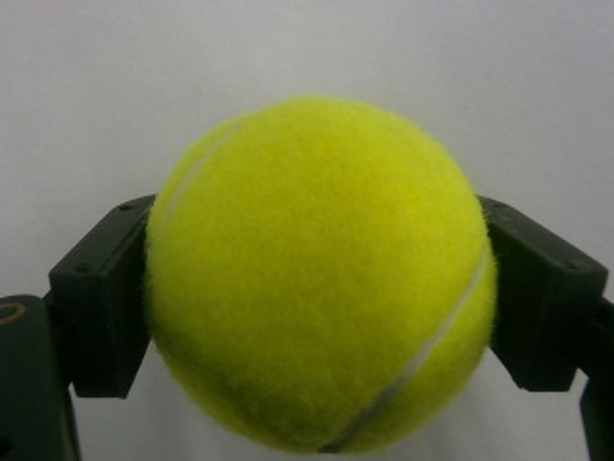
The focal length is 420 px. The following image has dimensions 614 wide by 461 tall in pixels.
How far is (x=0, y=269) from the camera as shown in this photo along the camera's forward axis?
0.393 feet

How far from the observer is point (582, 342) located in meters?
0.077

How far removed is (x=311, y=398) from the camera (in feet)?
0.208

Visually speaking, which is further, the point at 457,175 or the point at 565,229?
the point at 565,229

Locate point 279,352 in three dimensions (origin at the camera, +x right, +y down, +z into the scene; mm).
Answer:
(-4, 19, 64)

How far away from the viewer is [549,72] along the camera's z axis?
126 millimetres

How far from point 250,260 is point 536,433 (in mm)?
104

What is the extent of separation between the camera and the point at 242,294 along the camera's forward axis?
0.065 meters

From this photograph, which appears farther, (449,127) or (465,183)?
(449,127)

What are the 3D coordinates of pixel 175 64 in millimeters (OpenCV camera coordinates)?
(-40, -51, 124)

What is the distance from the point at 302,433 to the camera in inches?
2.56

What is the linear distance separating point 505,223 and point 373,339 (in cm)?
4.4

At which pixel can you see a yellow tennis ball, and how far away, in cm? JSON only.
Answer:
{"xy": [321, 273], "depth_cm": 6.5}

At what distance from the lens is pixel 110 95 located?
0.405ft

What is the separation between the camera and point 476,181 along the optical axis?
0.406 feet

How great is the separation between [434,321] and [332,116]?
1.53 inches

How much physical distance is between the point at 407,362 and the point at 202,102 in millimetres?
96
